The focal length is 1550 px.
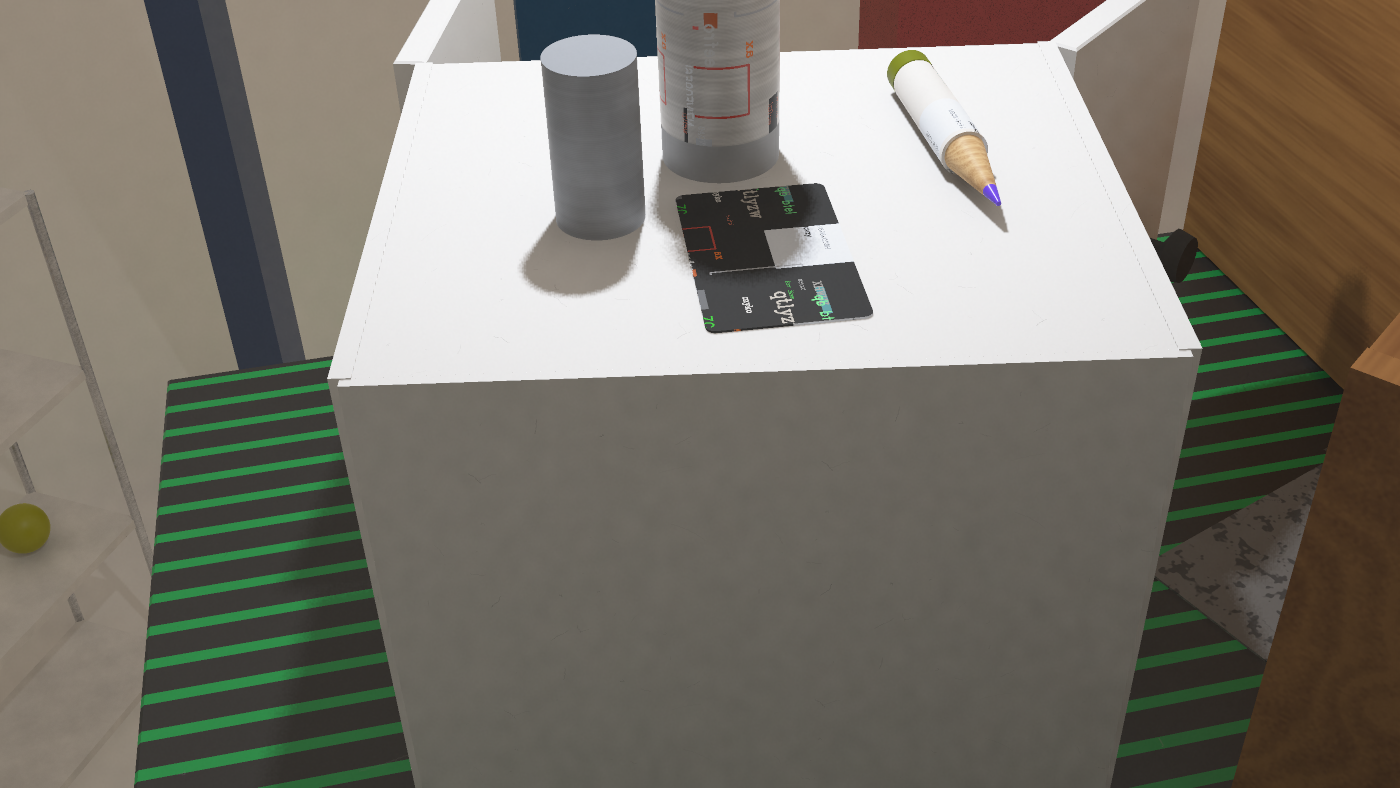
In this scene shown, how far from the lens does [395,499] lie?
1.638 feet

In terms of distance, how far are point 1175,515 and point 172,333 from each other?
2008mm

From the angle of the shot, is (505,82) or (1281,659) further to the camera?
(505,82)

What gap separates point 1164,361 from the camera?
47.3cm

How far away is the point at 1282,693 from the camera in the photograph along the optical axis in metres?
0.59

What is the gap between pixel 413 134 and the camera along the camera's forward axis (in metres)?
0.60

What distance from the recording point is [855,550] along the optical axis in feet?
1.70

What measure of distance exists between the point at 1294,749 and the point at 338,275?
2.23 meters

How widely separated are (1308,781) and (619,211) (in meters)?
0.34

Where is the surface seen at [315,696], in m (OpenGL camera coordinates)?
(-0.187, -0.147, -0.754)

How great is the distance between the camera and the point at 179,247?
2.72 metres

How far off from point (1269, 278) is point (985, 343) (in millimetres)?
562

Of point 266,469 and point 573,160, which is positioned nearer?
point 573,160

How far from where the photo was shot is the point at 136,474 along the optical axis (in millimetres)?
2225

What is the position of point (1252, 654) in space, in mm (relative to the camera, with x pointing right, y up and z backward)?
(271, -128, -760)

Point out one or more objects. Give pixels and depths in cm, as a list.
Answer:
- marker (942, 121): 56.3 cm
- cylinder (594, 135): 51.0 cm

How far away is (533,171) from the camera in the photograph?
0.57 meters

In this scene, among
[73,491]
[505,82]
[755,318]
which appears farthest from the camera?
[73,491]
